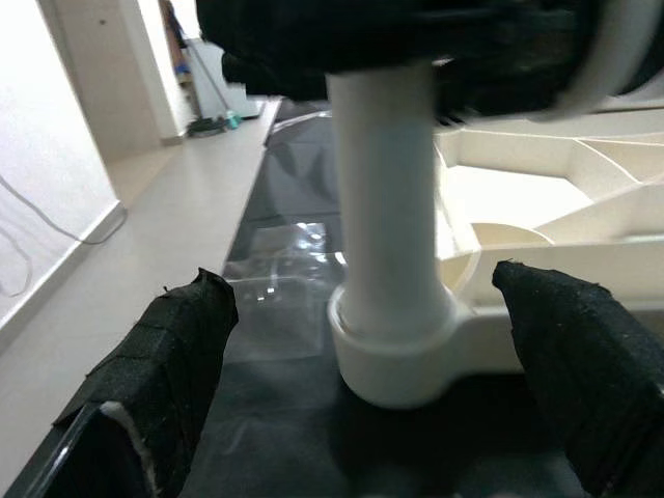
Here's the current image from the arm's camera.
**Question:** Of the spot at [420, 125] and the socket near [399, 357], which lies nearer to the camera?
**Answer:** the spot at [420, 125]

